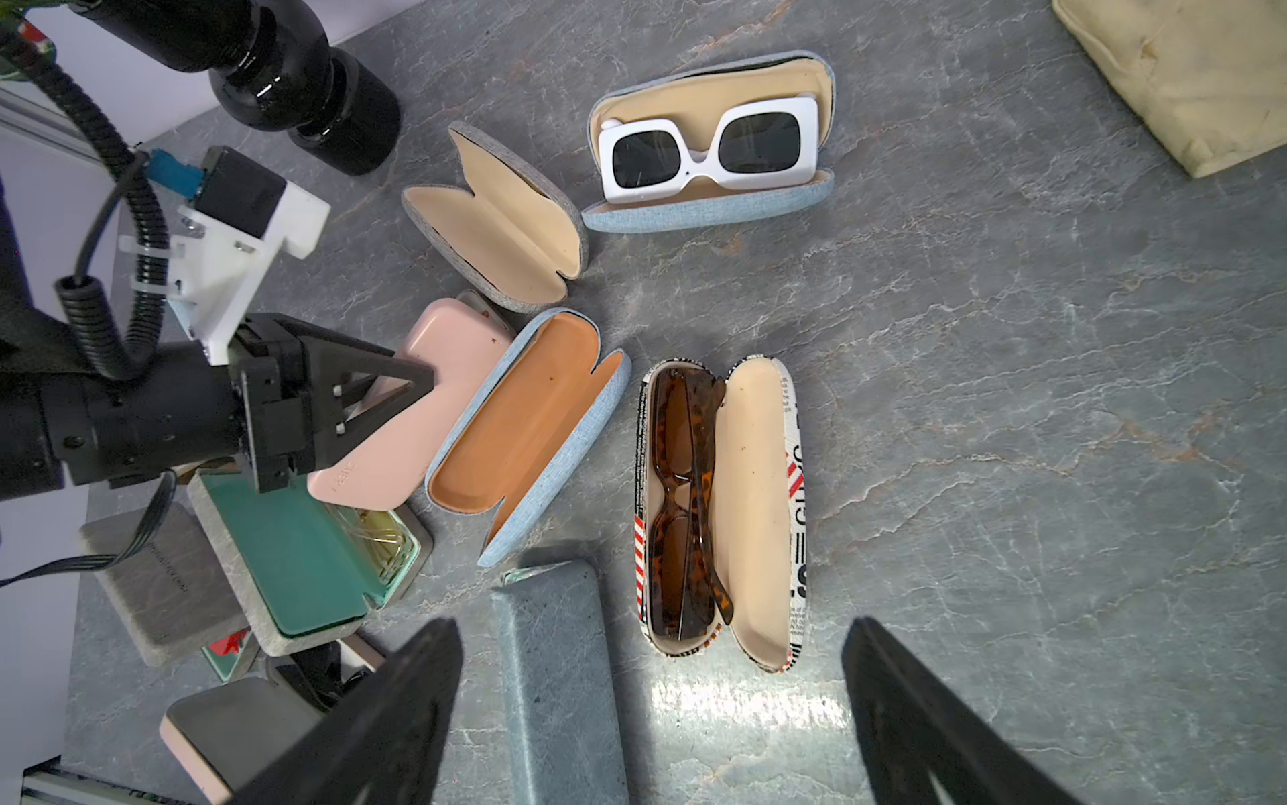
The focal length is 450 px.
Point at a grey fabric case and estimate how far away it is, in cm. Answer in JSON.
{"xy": [503, 215], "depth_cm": 36.8}
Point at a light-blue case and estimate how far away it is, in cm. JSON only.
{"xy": [703, 208], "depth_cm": 26.3}
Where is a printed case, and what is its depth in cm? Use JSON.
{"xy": [758, 502], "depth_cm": 25.8}
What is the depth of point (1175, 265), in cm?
23.4
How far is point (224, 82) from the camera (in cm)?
34.1
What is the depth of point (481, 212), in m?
0.38
